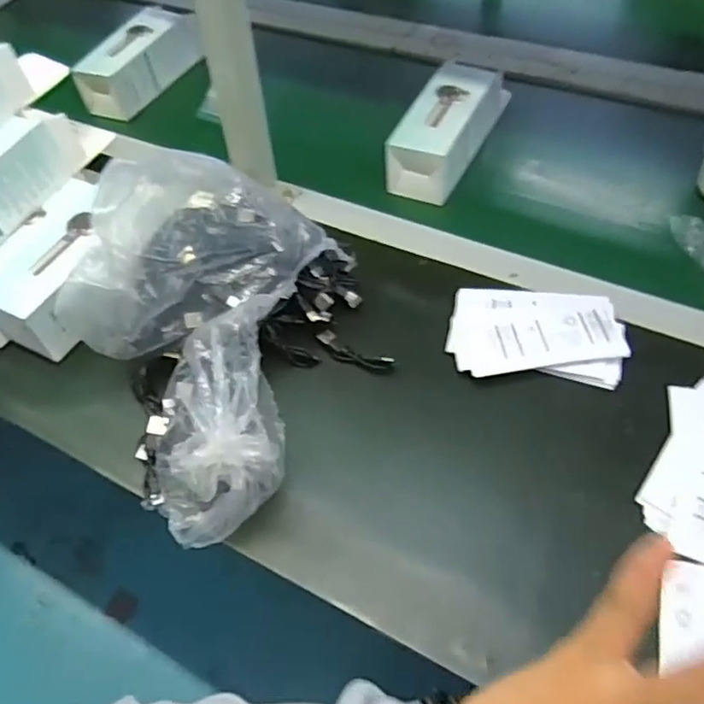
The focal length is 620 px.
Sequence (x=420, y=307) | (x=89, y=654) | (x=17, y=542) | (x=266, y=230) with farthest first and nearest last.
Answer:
(x=17, y=542)
(x=89, y=654)
(x=420, y=307)
(x=266, y=230)

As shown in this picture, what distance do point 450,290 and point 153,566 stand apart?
34.91 inches

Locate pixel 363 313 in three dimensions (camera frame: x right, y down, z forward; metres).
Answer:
(0.010, -0.032, 0.528)

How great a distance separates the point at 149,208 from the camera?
461mm

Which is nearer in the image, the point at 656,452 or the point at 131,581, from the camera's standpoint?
the point at 656,452

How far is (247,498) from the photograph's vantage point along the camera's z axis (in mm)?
415

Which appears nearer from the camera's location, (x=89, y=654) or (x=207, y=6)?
(x=207, y=6)

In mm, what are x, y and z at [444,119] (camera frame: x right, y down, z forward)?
(92, -231, 614)

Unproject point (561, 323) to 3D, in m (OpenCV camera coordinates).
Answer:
(0.167, -0.023, 0.492)

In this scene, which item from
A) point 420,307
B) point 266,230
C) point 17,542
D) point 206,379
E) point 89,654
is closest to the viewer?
point 206,379

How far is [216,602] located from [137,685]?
192mm

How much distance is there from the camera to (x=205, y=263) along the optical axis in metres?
0.463

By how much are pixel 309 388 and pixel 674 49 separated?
98.2 cm

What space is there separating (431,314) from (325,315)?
3.47 inches

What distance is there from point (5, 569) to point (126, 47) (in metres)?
0.994

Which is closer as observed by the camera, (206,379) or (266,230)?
(206,379)

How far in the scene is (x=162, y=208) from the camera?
46.8cm

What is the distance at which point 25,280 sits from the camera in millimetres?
512

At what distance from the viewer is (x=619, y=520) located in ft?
1.354

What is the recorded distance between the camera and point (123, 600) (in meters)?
1.141

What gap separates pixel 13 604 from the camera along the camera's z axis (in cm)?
116.9

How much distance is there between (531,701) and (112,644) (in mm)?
1110

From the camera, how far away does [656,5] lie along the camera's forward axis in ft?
3.411
